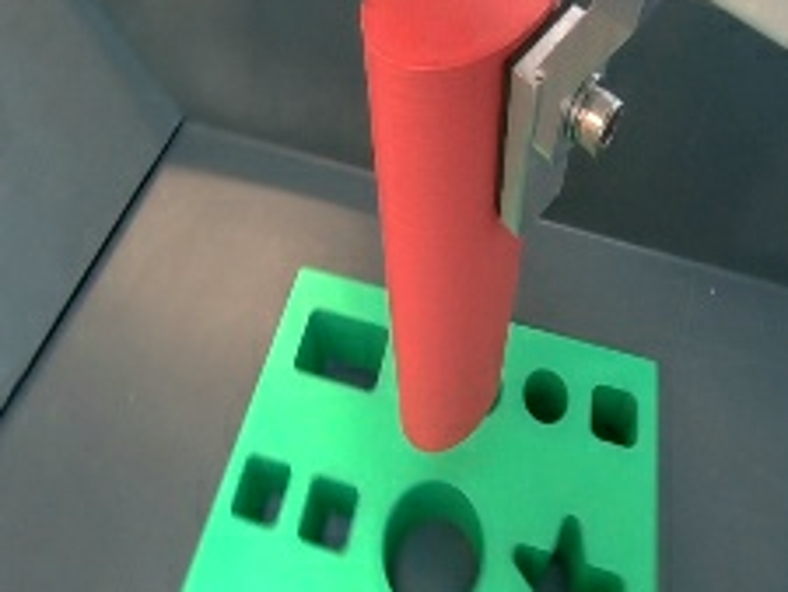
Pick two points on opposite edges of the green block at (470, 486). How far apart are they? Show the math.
Real span ≈ 23.3 cm
Edge pixels: (222, 486), (656, 486)
Apparent span = 656 - 222 = 434 px
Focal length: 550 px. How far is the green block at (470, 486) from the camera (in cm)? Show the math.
Depth = focal length · real span / apparent span = 550 · 23.3 / 434 = 29.5 cm
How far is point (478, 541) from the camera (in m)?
0.298
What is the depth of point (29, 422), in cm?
36.2
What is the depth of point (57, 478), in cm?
34.4
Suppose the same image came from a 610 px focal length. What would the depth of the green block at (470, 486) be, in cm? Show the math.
Depth = focal length · real span / apparent span = 610 · 23.3 / 434 = 32.7 cm
